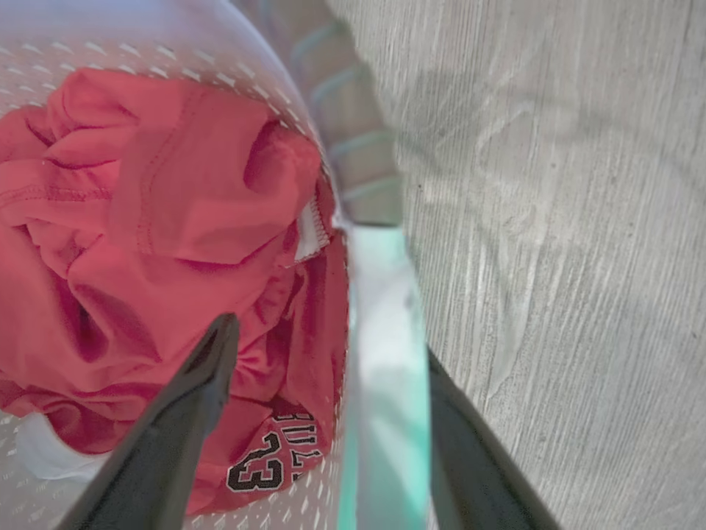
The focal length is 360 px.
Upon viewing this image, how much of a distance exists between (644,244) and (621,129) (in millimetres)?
65

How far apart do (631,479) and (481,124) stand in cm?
23.9

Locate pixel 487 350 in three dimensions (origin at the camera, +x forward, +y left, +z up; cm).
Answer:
(23.7, -8.3, -5.3)

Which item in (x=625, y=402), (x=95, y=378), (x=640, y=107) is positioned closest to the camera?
(x=95, y=378)

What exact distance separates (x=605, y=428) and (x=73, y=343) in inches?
12.00

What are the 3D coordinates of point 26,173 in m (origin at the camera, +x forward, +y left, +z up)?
(0.135, 0.137, 0.039)

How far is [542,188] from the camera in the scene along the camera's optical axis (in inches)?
8.59

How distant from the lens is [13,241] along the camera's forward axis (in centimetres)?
14.3

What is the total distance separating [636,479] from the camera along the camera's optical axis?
0.242 m

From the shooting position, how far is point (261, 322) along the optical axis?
0.190 meters

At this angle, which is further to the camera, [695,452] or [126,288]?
[695,452]

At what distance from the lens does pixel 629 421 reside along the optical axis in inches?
9.27

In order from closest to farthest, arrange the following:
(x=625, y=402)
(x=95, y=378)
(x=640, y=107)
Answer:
(x=95, y=378) → (x=640, y=107) → (x=625, y=402)

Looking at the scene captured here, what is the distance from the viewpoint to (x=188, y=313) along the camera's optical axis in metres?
0.159

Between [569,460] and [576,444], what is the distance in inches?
0.46

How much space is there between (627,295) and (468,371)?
0.099 m

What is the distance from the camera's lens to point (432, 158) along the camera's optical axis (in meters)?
0.219

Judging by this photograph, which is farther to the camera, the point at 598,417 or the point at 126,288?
the point at 598,417

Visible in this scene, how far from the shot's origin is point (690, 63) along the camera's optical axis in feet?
0.661

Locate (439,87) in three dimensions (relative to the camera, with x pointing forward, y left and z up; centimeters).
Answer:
(21.2, -4.8, 10.1)

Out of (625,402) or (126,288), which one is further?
(625,402)

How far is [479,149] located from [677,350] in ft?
0.536

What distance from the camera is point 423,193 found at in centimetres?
22.3
